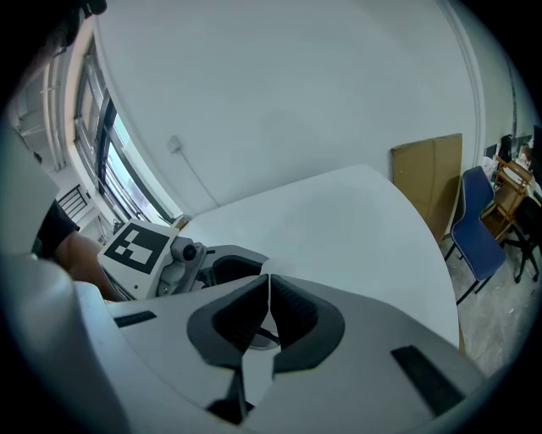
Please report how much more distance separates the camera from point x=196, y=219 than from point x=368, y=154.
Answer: 37 cm
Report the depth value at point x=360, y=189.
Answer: 30 cm
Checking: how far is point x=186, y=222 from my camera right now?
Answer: 97 cm
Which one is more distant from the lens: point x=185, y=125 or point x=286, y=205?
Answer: point x=185, y=125
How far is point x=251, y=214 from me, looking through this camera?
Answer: 49 cm
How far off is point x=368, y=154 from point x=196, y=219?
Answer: 115 cm
